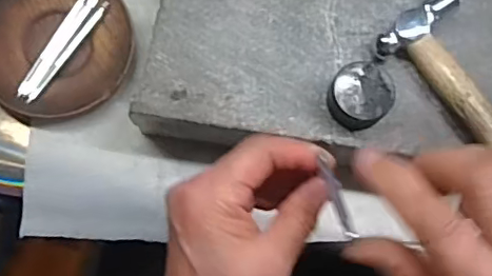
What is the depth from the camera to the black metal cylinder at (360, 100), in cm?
37.1
